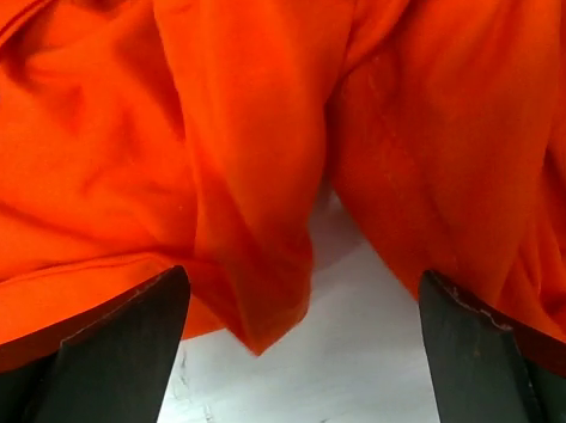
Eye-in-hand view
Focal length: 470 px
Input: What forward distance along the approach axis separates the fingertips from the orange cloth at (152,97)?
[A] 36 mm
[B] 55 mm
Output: B
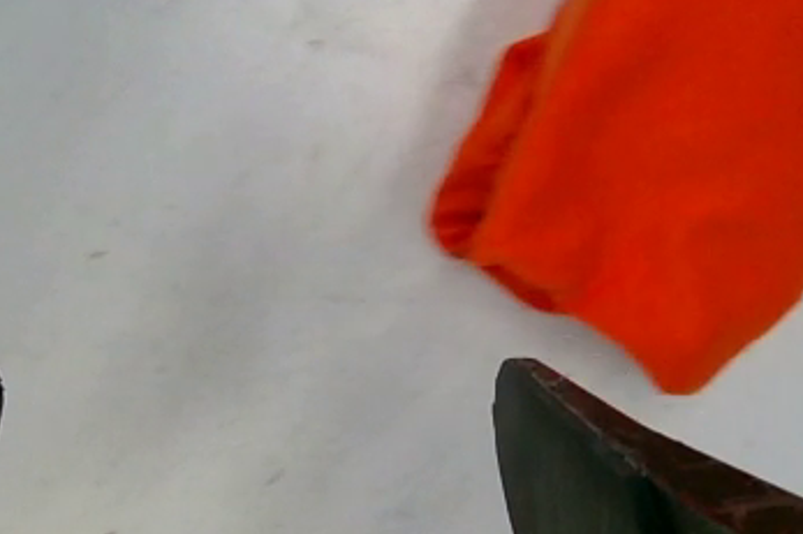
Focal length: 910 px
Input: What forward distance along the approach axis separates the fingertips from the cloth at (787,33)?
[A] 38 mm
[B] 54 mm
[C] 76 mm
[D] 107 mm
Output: C
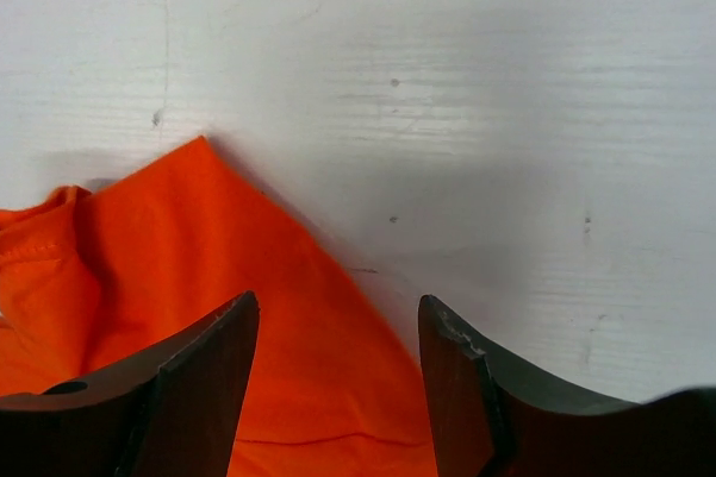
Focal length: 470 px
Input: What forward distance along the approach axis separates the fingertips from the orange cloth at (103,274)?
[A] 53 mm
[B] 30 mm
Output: B
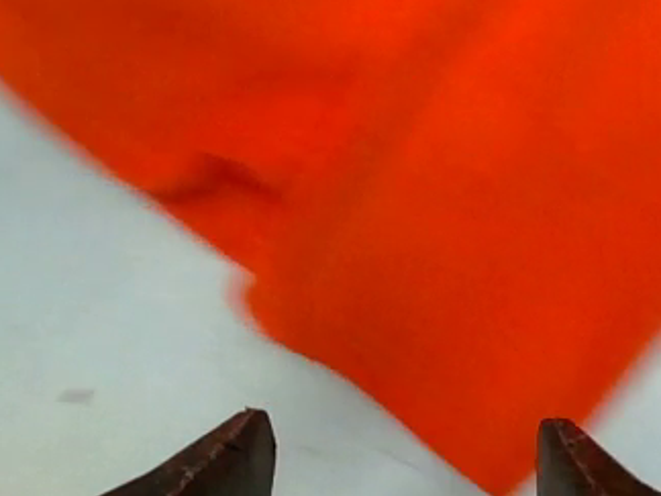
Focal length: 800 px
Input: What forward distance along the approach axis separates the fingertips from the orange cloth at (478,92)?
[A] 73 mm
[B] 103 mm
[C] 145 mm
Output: B
